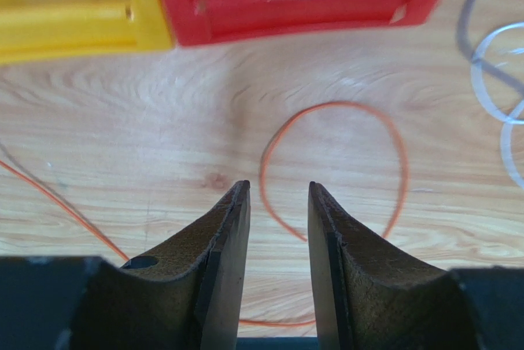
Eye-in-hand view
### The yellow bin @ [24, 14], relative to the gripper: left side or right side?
left

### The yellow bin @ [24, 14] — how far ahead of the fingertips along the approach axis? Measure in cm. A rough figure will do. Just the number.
5

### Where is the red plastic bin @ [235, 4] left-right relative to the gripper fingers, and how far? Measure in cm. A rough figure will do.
left: 2

